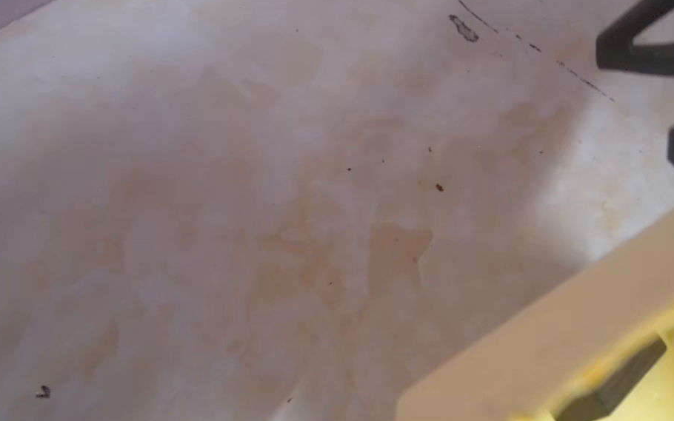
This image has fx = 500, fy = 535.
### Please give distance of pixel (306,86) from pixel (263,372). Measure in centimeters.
Straight line: 13.5 centimeters.

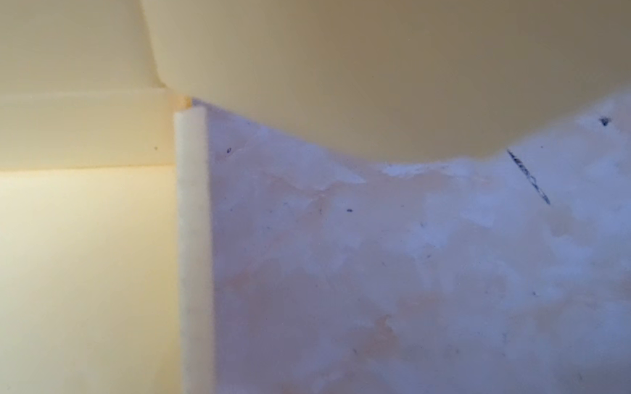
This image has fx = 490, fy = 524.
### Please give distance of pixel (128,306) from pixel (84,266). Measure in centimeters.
Straight line: 1.4 centimeters.

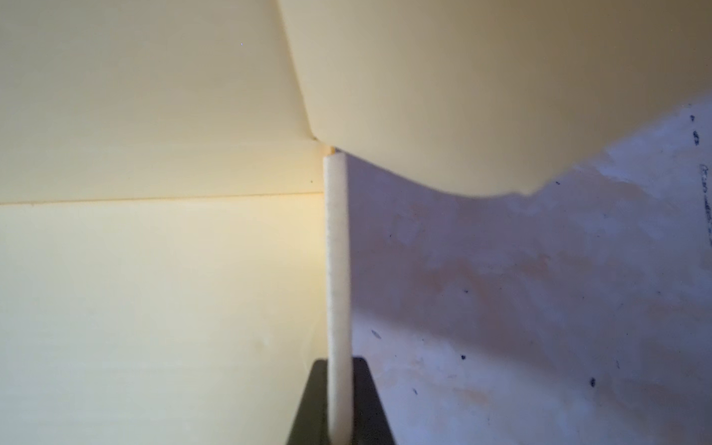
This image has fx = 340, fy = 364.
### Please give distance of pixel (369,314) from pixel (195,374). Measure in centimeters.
Straight line: 11.6 centimeters.

